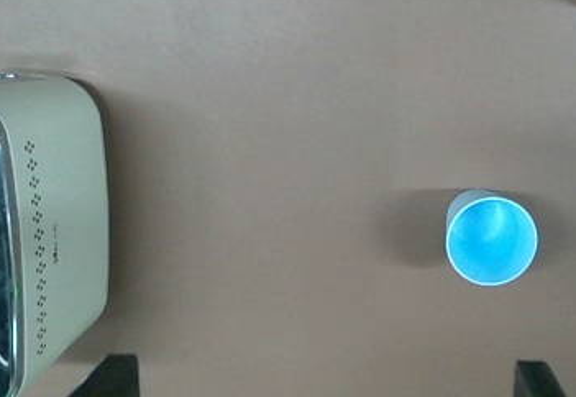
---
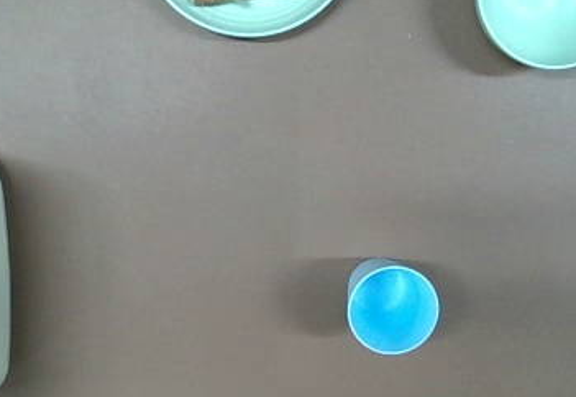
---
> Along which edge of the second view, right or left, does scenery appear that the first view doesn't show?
right
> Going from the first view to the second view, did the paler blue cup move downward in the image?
yes
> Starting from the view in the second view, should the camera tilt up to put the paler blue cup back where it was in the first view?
no
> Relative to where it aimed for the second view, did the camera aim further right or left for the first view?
left
